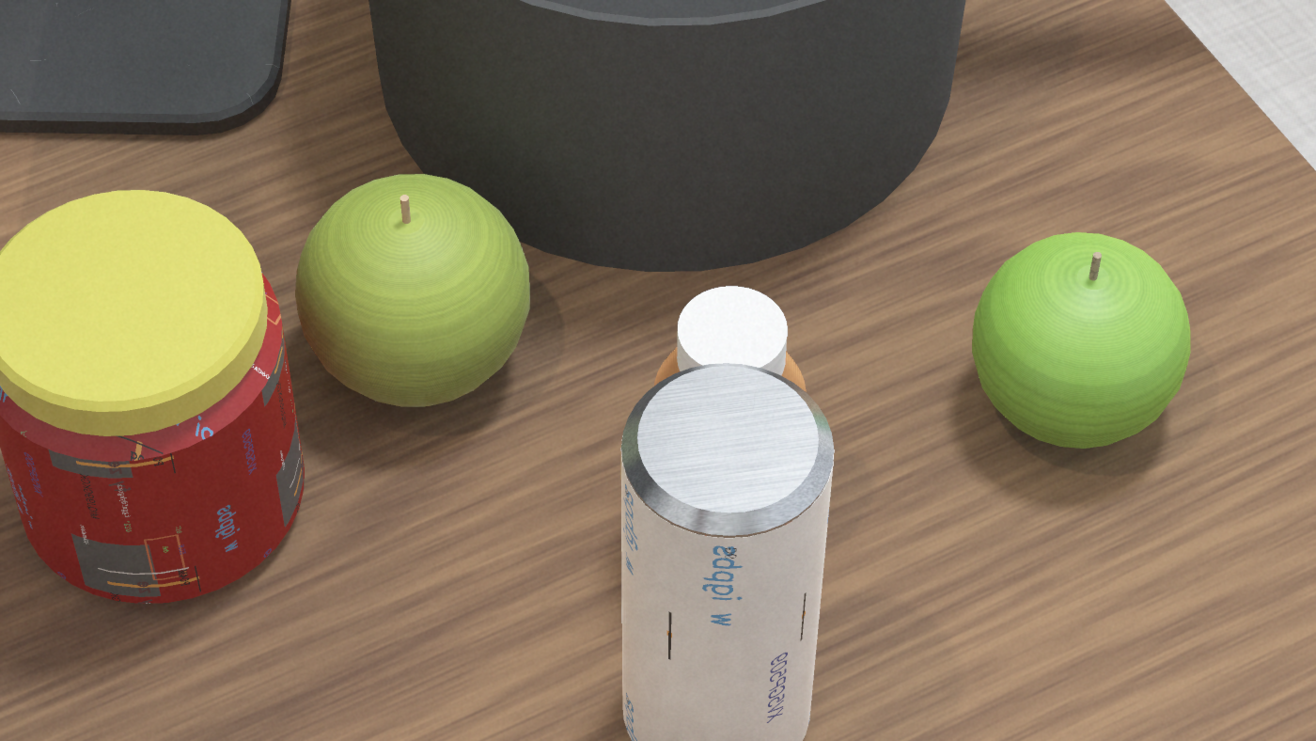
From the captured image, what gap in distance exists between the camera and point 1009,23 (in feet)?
3.290

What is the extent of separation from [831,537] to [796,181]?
115 millimetres

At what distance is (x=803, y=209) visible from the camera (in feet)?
3.037

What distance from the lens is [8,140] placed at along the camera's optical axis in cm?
96.8

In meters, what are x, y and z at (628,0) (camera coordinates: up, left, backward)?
(0.126, 0.010, -1.003)

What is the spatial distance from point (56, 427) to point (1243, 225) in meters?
0.388

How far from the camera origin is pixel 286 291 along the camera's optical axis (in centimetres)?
93.0

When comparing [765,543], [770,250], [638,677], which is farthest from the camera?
[770,250]

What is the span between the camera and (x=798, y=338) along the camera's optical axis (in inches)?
36.23

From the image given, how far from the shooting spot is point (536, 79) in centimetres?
87.3

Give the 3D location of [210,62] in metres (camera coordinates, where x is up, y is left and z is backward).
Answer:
(0.102, 0.148, -0.976)

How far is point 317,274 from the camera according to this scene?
0.866m

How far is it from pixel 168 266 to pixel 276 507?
83 millimetres

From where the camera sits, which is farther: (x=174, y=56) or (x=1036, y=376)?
(x=174, y=56)

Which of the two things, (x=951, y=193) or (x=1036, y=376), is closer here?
(x=1036, y=376)

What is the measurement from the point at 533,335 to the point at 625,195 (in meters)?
0.054

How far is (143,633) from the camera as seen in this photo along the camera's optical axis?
0.853 m

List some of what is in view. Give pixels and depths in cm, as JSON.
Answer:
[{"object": "can", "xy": [722, 556], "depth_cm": 72.5}]
